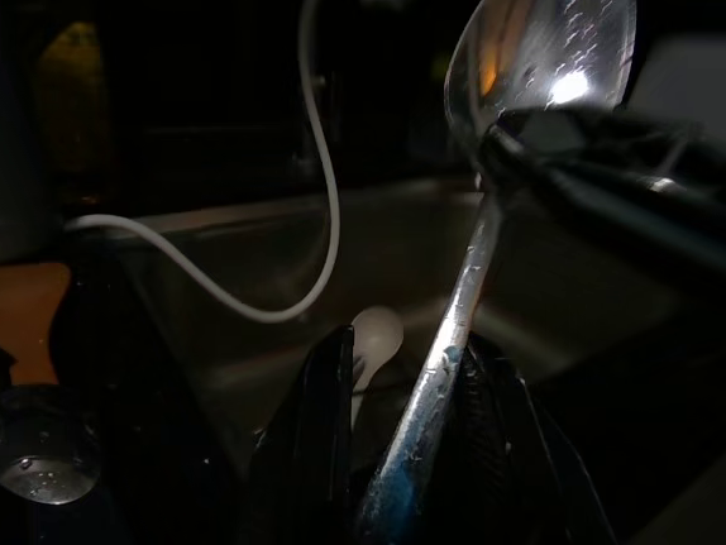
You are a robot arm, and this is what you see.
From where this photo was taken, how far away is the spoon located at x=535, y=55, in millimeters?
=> 130 mm
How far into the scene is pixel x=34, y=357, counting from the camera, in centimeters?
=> 26.1 cm
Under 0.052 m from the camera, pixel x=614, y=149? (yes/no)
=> no
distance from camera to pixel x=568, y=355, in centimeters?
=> 65.9 cm
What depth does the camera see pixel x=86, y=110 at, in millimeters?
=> 487 mm
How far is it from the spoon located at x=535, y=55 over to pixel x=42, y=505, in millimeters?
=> 221 mm
